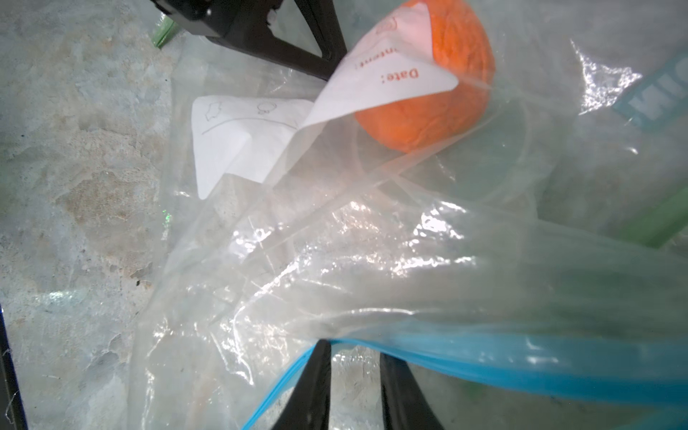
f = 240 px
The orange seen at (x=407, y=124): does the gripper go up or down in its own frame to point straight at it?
up
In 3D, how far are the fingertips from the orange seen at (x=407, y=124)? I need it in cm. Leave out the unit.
9.3
